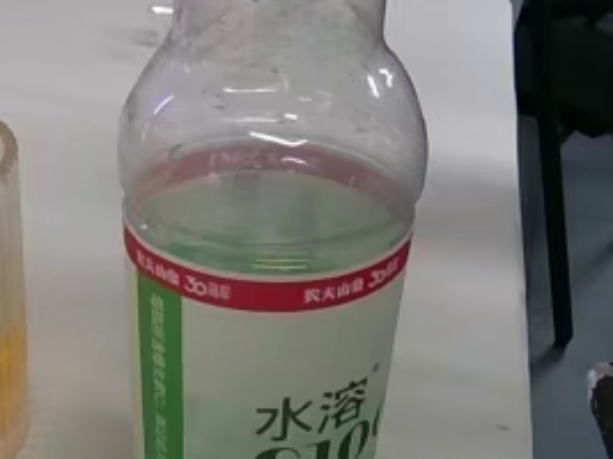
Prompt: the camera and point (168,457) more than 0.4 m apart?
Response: nope

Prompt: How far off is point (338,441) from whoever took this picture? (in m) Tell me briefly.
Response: That's 0.206 m.

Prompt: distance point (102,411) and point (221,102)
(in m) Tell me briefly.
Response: Somewhere around 0.141 m.

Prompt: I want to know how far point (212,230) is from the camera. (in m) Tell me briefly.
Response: That's 0.179 m.

